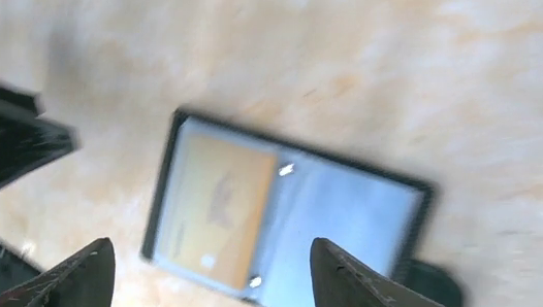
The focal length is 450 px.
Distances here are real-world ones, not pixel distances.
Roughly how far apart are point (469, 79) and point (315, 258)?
0.137 metres

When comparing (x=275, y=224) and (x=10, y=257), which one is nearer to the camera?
(x=275, y=224)

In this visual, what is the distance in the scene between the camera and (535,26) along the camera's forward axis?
0.221 m

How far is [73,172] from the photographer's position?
0.309 meters

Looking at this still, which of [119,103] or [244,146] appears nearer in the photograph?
[244,146]

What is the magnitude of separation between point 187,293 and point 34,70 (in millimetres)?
195

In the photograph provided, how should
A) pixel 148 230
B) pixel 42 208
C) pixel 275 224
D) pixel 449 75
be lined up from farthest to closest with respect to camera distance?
pixel 42 208 > pixel 148 230 > pixel 275 224 > pixel 449 75

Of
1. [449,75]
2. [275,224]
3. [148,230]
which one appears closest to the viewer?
[449,75]

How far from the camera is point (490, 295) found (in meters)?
0.232

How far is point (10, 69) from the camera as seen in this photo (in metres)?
0.320

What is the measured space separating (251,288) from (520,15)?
0.645ft

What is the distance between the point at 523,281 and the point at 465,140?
7.5cm

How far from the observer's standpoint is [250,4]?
26.1cm

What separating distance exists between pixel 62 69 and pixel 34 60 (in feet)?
0.089

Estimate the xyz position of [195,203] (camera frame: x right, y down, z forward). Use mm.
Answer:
(-47, 31, 268)

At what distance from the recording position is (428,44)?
0.234m

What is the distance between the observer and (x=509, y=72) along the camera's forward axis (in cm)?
22.4

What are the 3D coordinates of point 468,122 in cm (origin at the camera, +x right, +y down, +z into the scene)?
(9.5, -1.5, 23.1)

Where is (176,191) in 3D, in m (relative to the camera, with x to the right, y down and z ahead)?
(-0.060, 0.023, 0.272)

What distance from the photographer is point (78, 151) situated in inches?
12.03

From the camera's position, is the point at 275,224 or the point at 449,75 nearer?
the point at 449,75

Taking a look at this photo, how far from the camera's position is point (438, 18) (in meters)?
0.232

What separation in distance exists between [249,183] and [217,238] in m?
0.040
